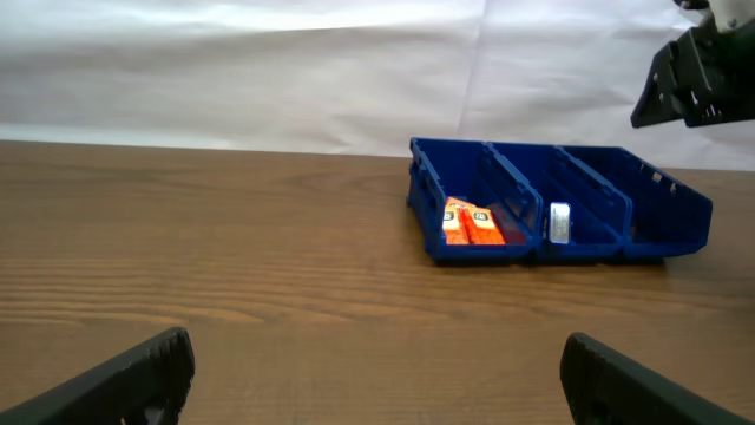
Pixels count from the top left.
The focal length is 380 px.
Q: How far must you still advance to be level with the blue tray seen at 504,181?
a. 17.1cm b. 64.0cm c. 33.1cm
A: c
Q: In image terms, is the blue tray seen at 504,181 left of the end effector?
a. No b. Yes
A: a
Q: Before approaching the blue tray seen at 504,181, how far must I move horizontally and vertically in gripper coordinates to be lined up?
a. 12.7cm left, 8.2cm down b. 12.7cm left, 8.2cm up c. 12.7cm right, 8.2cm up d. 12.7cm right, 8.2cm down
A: d
